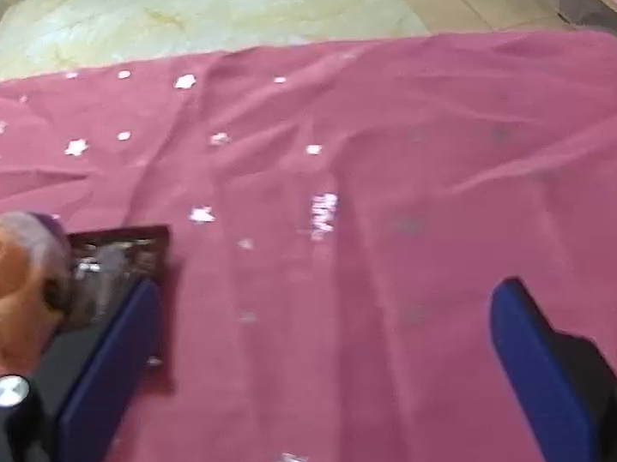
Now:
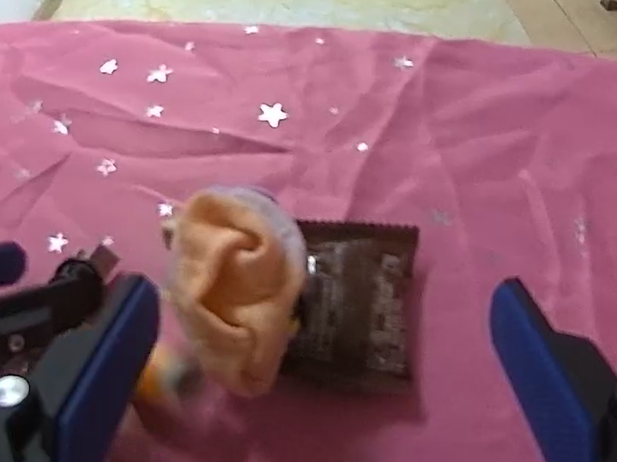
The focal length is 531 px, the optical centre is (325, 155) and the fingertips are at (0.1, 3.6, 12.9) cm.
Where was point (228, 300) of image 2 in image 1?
out of view
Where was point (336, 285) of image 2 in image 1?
[95, 281]
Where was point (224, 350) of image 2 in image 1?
out of view
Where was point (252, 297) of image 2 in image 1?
[3, 291]
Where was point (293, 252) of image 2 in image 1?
[38, 254]
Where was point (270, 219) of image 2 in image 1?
[25, 231]
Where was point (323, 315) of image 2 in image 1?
[80, 305]
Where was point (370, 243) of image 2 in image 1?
[129, 243]
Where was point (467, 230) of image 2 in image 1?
[222, 222]
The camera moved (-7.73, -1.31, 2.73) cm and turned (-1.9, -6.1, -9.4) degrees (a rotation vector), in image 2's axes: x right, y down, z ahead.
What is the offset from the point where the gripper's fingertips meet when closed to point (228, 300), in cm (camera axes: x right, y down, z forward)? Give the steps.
Same point in image 1: out of view, so can't triangulate
Depth ≈ 13.3 cm
Right of the camera ≈ -2.5 cm
Down from the camera ≈ 3.8 cm
Offset = (right, down, depth) − fingertips = (-2.5, 3.8, 13.3) − (0.1, 3.6, 12.9) = (-2.6, 0.2, 0.4) cm
If I closed now, would that point be between the fingertips? maybe
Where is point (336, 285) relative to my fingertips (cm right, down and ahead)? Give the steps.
Same point in image 1: (95, 281)
Lens distortion: too large to triangulate
Depth ≈ 16.7 cm
Right of the camera = (x − centre x) × depth / focal length = (336 − 325) × 16.7 / 531 = 0.3 cm
Down from the camera = (y − centre y) × depth / focal length = (285 − 155) × 16.7 / 531 = 4.1 cm
Offset = (right, down, depth) − fingertips = (0.3, 4.1, 16.7) − (0.1, 3.6, 12.9) = (0.2, 0.5, 3.8) cm
If I closed now, would that point be between the fingertips? no
